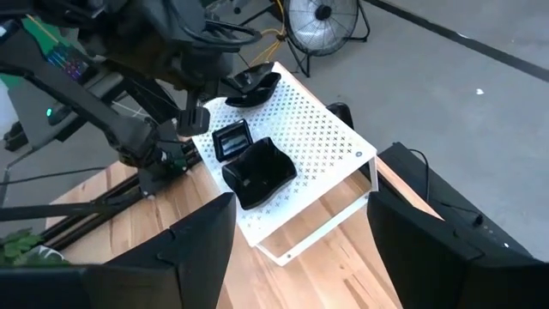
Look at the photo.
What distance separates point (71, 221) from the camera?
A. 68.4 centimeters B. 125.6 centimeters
A
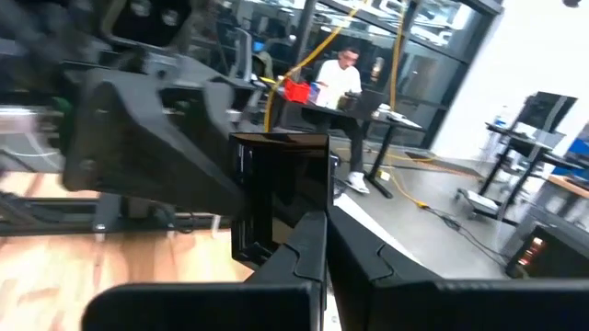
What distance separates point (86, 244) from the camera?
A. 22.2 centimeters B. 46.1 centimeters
B
